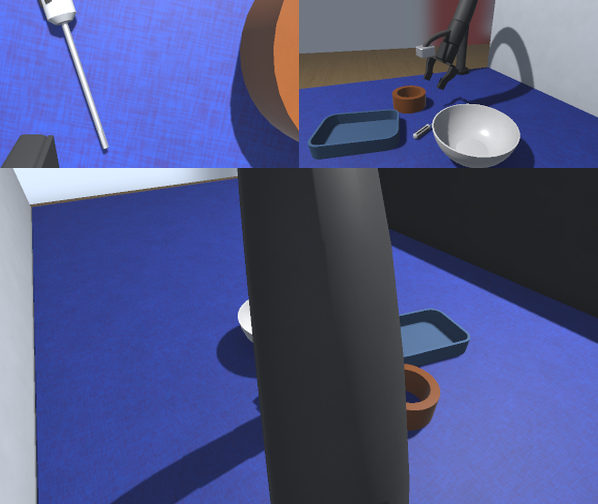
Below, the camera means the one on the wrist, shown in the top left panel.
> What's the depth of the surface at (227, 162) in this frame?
19 centimetres
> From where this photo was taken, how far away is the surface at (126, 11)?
18 centimetres
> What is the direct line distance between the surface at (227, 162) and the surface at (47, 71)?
11 centimetres
